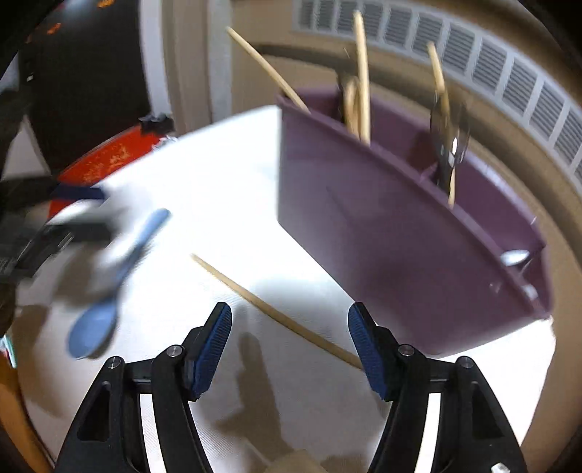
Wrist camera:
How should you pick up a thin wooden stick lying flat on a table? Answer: Pinch it gently across its middle.
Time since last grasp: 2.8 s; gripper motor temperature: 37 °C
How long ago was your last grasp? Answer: 2.8 s ago
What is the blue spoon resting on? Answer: The blue spoon is lying on the white tabletop.
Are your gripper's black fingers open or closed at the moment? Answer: My gripper's fingers are open, with a wide gap between them.
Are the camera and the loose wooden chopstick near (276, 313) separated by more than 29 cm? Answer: No
